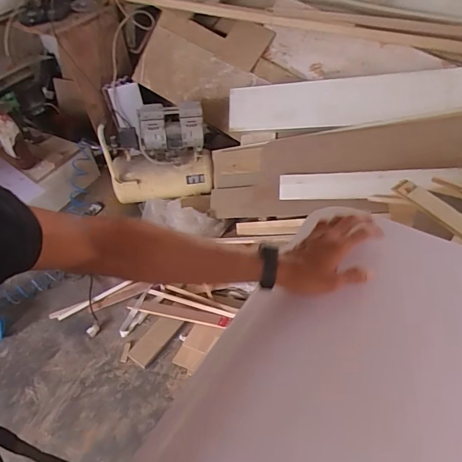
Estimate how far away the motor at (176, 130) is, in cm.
182.6
